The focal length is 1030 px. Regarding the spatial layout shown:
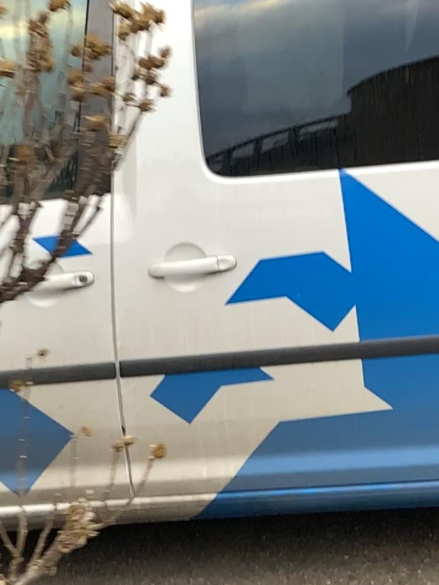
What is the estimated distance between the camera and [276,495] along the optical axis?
8.06ft

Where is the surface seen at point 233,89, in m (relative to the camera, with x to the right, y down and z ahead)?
(0.03, -0.46, 2.30)

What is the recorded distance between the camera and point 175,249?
2.32m

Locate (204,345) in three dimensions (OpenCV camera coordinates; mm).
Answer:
(-35, 121, 2364)

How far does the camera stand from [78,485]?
123 cm

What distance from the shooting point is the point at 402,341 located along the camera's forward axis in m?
2.38

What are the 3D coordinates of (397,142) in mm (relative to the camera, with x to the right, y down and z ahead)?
(398, -336, 2315)

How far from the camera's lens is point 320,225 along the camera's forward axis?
232 cm

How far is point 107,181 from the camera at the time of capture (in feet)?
3.36

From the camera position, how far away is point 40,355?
2.35 metres

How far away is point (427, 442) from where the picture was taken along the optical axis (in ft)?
8.08

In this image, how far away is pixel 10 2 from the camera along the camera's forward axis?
1156 mm
